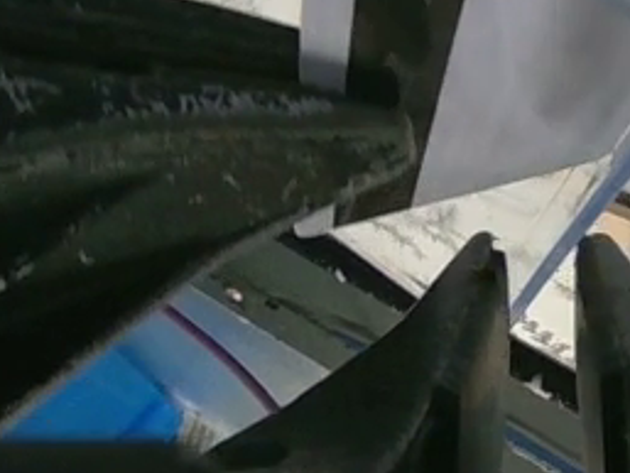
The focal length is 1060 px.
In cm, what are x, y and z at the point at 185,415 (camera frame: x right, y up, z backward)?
(-10.5, -15.3, -98.9)

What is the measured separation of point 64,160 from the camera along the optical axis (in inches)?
4.17

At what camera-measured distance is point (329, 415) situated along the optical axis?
87 millimetres

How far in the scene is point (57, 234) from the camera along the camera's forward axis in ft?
0.39

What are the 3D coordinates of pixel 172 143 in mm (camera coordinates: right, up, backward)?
(-14, 10, -113)

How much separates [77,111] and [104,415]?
842mm

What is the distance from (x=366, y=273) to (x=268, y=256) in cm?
6.0

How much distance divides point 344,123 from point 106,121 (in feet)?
0.10

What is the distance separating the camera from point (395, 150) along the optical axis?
13.5cm

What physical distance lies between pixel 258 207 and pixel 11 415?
0.04m

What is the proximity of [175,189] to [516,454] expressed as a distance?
1.133 feet

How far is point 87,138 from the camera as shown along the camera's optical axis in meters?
0.11

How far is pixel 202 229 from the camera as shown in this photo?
0.436 ft

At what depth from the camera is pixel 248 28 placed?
0.12 m

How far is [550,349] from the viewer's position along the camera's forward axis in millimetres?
336

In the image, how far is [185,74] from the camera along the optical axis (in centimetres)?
11.7

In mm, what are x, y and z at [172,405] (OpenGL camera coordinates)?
(-115, -142, -977)
